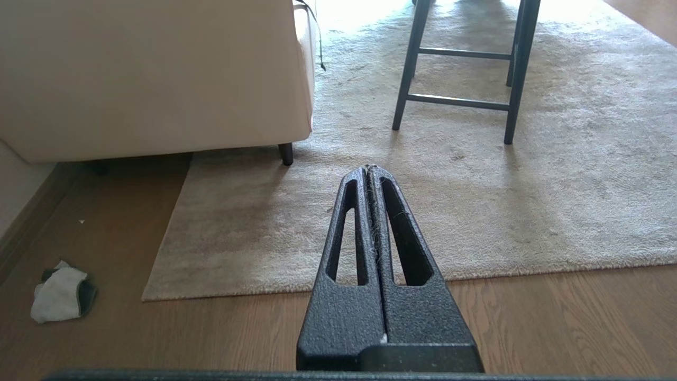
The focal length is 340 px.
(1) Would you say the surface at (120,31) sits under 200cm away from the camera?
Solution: Yep
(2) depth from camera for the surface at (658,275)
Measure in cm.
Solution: Somewhere near 78.9cm.
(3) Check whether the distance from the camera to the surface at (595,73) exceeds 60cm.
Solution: Yep
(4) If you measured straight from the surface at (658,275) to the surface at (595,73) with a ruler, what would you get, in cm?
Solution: The distance is about 89.9cm.
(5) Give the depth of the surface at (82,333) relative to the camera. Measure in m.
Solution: Maybe 0.795m.
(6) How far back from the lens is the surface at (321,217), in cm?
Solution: I'd estimate 95.3cm.
